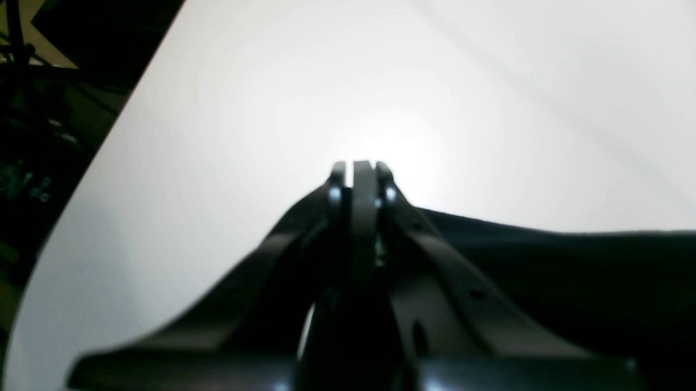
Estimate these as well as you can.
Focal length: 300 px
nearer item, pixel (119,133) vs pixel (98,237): pixel (98,237)
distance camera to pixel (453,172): 255 millimetres
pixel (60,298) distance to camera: 242 millimetres
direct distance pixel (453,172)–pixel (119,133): 331 millimetres
